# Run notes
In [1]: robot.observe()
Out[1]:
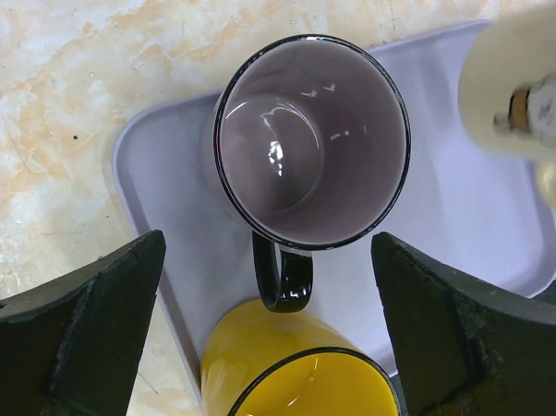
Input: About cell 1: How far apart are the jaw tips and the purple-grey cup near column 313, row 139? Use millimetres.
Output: 102 mm
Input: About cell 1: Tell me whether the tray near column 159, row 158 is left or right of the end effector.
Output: left
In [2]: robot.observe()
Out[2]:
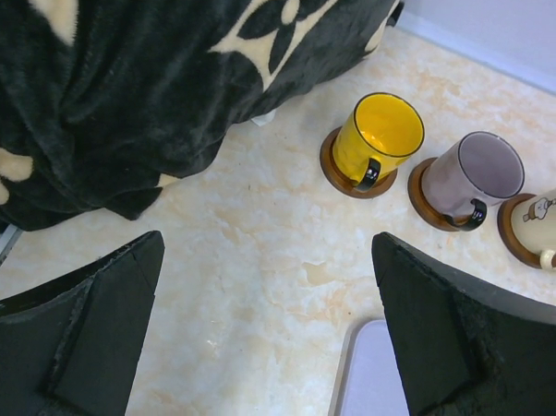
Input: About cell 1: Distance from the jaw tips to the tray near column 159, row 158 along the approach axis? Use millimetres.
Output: 72 mm
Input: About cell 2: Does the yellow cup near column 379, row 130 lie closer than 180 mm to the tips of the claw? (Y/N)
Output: N
